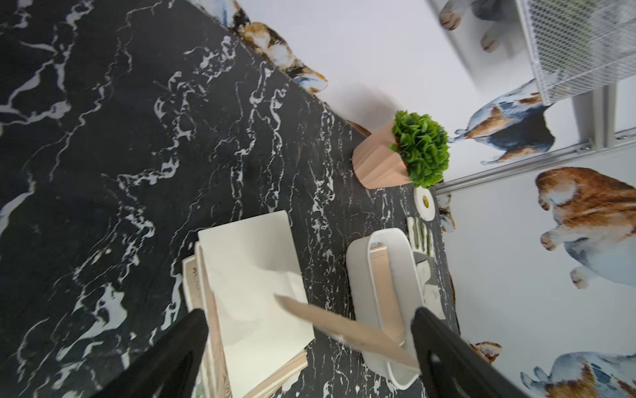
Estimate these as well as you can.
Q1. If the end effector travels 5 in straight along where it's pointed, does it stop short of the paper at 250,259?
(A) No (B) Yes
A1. (B)

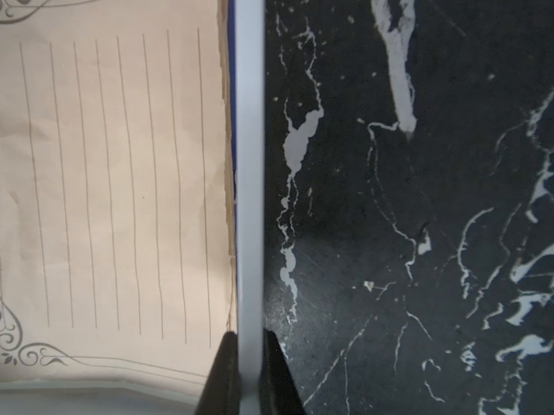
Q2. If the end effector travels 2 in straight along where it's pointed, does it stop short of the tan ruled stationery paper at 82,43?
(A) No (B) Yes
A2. (B)

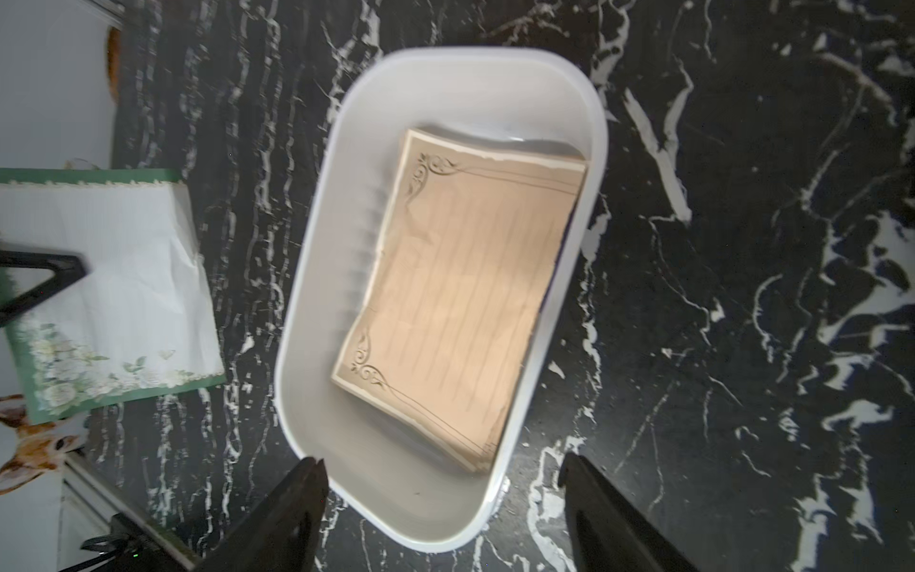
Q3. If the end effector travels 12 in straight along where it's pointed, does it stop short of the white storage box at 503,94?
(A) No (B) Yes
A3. (A)

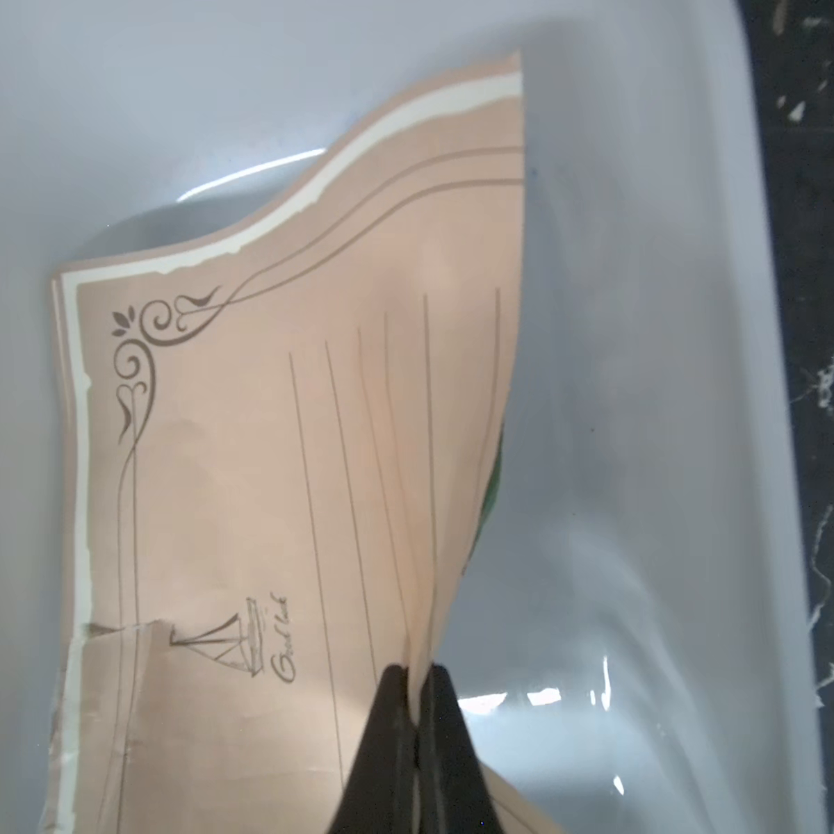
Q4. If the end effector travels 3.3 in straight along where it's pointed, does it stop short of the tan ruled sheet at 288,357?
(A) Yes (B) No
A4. (B)

